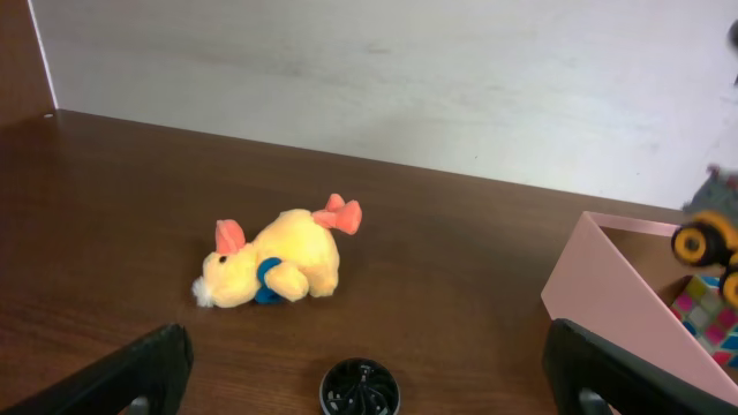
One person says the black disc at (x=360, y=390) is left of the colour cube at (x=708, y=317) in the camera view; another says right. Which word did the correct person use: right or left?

Left

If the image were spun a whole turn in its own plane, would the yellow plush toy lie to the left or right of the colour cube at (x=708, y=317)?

Left

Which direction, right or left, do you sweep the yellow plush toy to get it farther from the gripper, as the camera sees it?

Left

